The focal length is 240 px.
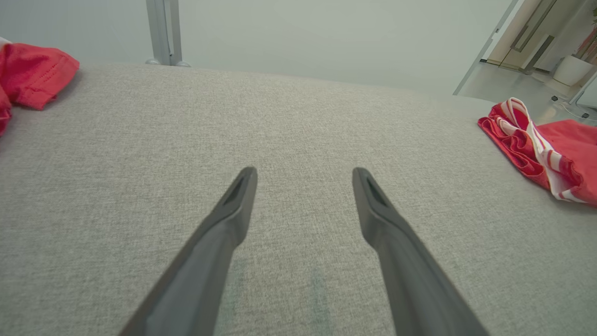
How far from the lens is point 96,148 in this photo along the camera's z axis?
6.57 inches

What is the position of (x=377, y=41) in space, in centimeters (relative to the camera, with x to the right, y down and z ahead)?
(22.5, -36.0, 65.8)

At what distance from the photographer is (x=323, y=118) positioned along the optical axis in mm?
260

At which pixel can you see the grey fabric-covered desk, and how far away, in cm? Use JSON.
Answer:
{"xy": [287, 121], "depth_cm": 24.0}

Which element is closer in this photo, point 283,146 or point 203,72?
point 283,146

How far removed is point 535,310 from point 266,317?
189 millimetres

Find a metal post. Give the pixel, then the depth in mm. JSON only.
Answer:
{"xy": [163, 28], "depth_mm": 519}

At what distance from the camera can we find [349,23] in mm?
610

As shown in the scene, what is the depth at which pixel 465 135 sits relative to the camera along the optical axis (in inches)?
12.40

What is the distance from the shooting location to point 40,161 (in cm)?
15.1

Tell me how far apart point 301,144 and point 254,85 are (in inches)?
5.10

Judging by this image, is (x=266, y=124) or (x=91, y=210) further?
(x=266, y=124)

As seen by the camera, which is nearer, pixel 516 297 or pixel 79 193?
pixel 79 193

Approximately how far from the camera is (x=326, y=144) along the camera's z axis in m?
0.22

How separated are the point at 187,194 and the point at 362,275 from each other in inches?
4.80

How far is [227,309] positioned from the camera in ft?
0.39

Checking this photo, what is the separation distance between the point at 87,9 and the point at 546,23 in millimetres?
4078

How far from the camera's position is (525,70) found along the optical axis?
2.88m

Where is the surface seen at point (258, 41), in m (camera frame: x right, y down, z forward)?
(-0.101, -0.324, 0.594)
